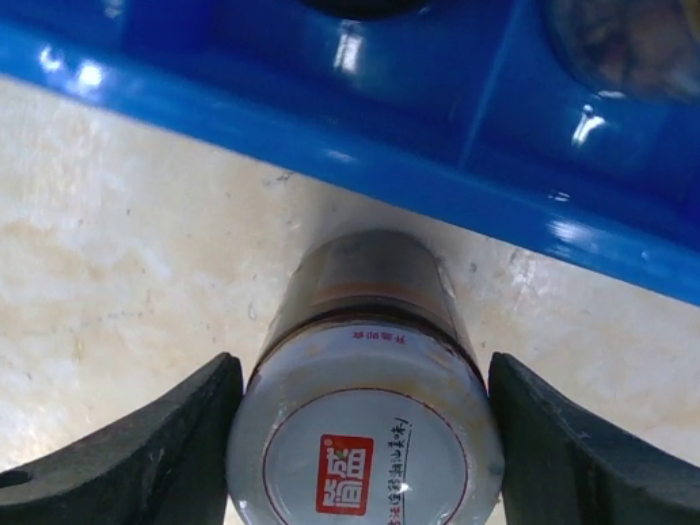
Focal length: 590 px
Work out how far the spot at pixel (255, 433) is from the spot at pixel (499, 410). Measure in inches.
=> about 2.2 inches
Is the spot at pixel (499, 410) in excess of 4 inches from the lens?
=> yep
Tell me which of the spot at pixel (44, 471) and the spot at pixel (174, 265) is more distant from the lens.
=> the spot at pixel (174, 265)
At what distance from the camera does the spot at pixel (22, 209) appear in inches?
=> about 8.6 inches
